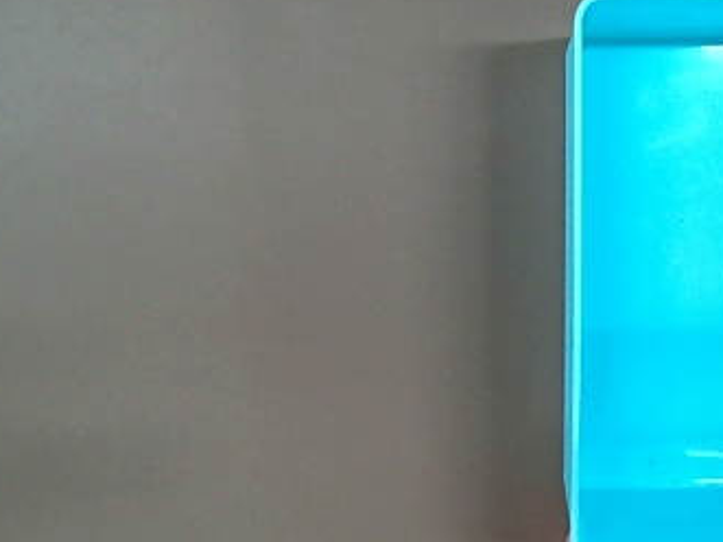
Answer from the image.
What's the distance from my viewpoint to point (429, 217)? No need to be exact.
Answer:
Roughly 0.55 meters
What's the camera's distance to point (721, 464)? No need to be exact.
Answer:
Roughly 0.55 meters
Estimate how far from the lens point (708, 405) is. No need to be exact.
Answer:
Roughly 0.54 meters
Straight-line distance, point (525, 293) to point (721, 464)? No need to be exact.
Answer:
Roughly 0.18 meters
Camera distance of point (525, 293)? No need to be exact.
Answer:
Roughly 0.55 meters
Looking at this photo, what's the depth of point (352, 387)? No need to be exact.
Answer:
Roughly 0.57 meters
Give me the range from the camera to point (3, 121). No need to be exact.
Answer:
Roughly 0.57 meters
